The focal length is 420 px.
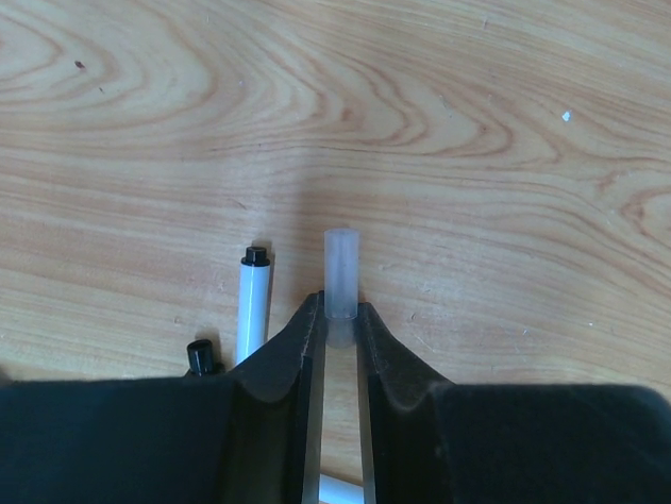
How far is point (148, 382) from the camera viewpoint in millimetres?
35

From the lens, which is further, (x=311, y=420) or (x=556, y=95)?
(x=556, y=95)

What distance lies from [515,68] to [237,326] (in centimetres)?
13.0

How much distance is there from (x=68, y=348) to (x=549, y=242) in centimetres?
18.1

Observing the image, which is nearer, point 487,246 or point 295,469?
point 295,469

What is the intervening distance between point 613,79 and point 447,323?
0.101 metres

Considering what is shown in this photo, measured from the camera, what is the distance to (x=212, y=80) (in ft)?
0.444

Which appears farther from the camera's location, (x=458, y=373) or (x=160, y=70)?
(x=458, y=373)

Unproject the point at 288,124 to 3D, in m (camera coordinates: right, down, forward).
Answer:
(-0.016, -0.042, 0.139)

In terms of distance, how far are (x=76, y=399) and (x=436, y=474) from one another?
3.0 centimetres

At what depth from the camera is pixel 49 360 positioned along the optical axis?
156 millimetres

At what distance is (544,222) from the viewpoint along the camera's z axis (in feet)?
0.480

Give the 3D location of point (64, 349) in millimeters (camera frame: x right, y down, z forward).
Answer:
(-101, 36, 155)

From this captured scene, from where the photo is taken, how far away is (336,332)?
148 mm

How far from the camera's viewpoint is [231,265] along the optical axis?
5.85 inches

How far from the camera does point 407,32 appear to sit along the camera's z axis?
0.133 m

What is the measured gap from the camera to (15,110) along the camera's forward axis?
0.137 metres

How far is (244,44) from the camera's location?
0.133 metres

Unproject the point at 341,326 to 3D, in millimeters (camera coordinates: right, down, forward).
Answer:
(2, 27, 148)

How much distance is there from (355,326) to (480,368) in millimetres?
52

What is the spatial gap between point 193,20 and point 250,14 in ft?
0.060
